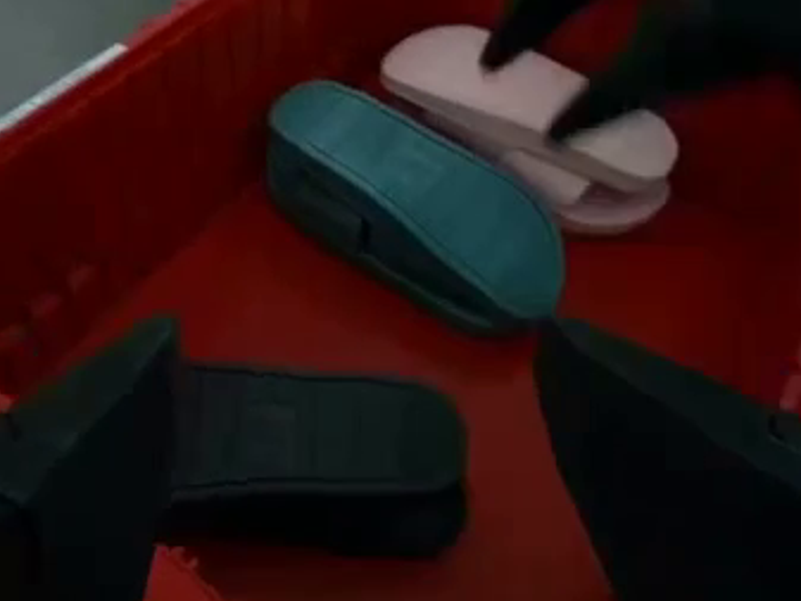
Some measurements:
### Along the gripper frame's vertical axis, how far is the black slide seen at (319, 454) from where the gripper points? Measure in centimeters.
21.6 centimeters down

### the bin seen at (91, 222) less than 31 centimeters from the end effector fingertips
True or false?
false

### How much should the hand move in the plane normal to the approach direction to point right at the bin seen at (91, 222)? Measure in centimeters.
14.8 centimeters left, 12.6 centimeters down

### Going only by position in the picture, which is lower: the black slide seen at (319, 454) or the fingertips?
the black slide seen at (319, 454)

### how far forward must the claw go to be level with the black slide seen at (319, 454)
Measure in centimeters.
26.5 centimeters

